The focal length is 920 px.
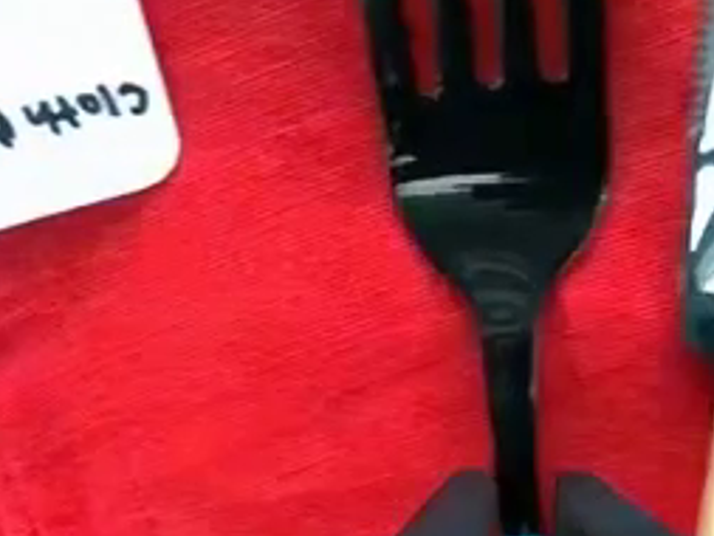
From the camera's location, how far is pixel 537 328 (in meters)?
0.11

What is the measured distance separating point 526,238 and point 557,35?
24 mm

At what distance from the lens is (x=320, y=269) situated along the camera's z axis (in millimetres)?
116

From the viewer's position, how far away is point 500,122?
108 millimetres

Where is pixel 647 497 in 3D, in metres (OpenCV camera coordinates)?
(0.037, 0.029, 0.110)

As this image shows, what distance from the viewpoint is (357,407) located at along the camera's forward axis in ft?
0.38

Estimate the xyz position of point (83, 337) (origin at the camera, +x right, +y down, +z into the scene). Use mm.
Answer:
(-35, 9, 121)

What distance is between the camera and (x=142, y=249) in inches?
4.70

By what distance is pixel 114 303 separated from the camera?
121mm

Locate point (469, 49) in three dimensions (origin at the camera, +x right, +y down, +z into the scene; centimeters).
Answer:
(1.3, -2.5, 10.9)

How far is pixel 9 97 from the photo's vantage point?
0.11m

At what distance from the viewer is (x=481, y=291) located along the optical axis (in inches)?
4.26

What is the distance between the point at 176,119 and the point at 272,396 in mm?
36

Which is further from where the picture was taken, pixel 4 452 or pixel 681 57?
pixel 4 452

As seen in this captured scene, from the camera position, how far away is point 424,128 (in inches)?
4.33

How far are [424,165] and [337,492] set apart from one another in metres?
0.04

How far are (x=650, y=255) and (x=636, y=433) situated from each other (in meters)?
0.02

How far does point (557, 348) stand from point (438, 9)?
0.138 ft
